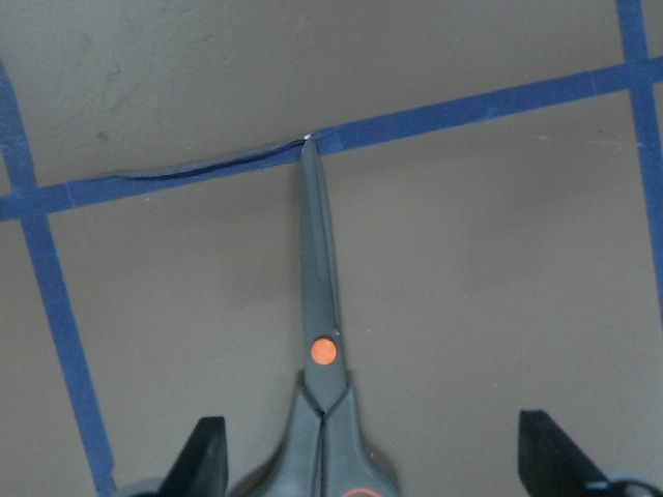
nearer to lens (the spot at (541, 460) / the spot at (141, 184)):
the spot at (541, 460)
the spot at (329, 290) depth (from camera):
18.7 cm
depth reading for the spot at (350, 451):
18.6 cm
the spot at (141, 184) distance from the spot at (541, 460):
16.1 cm
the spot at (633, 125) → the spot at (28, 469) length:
27.6 cm
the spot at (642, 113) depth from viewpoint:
19.0 cm
